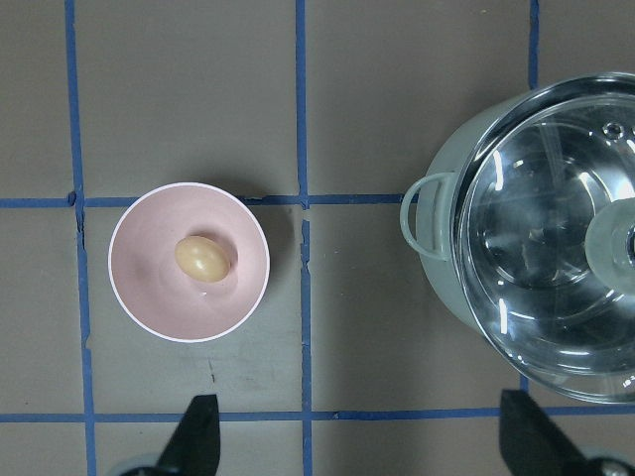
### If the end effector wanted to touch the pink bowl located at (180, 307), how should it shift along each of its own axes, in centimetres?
left 15.7, down 4.7 and forward 30.3

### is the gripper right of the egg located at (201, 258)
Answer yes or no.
Yes.

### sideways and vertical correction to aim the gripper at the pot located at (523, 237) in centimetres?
right 18.7 and up 2.6

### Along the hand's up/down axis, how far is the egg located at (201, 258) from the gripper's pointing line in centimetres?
up 0.6

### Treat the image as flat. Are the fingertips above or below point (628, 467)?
Above.

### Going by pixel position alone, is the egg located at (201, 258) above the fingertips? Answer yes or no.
Yes.

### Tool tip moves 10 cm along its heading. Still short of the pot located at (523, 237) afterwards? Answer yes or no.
Yes.

